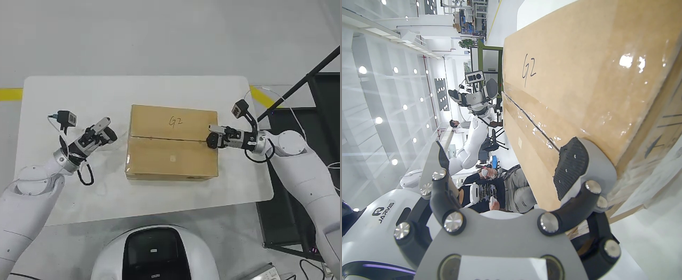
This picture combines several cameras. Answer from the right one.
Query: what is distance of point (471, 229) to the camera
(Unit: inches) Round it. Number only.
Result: 2
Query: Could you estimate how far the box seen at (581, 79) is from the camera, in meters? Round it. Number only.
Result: 0.08
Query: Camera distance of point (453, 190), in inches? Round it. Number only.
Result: 3
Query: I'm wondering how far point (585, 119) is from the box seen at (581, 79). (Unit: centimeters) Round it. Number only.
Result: 3
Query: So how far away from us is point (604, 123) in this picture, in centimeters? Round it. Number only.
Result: 7
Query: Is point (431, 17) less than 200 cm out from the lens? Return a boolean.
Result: false
